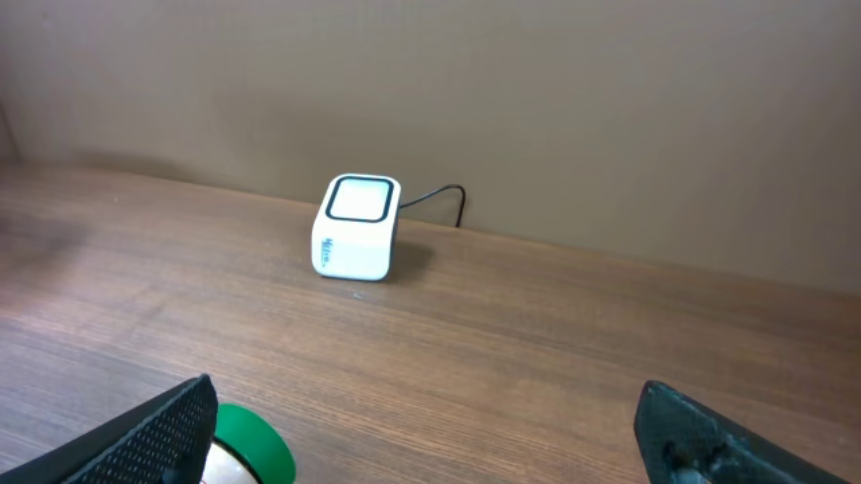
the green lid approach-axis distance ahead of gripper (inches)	3.6
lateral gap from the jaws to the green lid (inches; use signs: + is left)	+3.7
